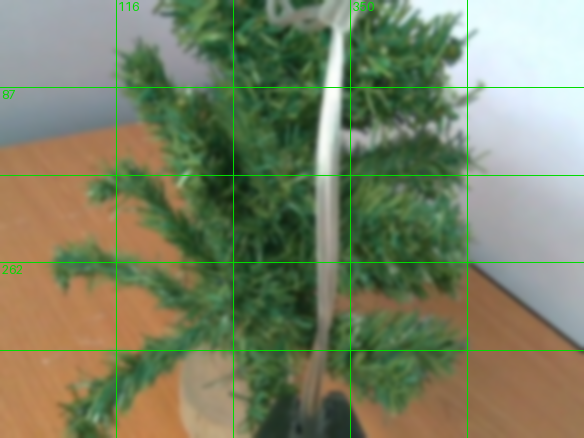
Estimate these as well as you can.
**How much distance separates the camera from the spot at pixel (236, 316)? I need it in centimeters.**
Depth: 20 cm.

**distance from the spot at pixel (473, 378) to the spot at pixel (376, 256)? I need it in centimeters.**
Around 32 cm.

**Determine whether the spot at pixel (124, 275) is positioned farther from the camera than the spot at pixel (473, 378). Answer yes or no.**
No

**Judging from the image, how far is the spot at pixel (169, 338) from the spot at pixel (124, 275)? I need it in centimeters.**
approx 5 cm

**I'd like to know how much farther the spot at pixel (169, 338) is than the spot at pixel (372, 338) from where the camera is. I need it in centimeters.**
By about 6 cm.

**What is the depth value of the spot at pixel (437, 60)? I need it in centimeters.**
Looks like 21 cm.

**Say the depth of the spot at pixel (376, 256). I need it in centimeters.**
The camera is 25 cm from the spot at pixel (376, 256).

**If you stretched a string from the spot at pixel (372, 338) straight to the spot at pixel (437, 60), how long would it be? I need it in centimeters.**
Close to 14 cm.

